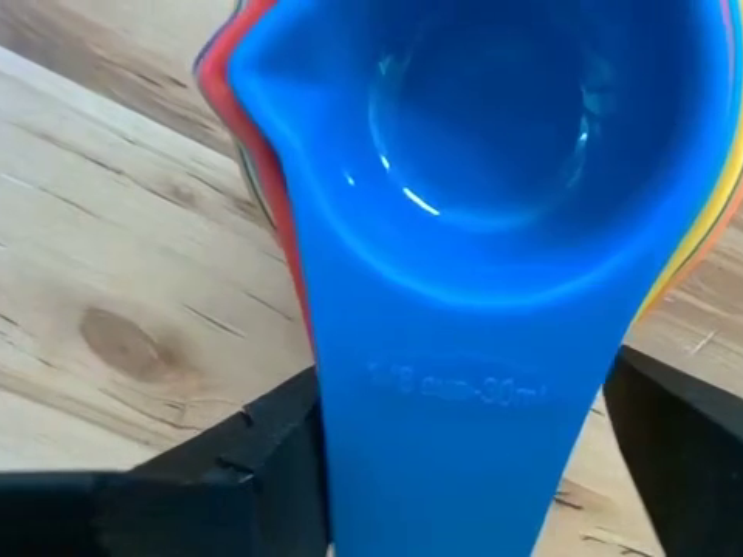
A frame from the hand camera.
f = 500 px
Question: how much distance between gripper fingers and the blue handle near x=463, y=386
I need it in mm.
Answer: About 38 mm.

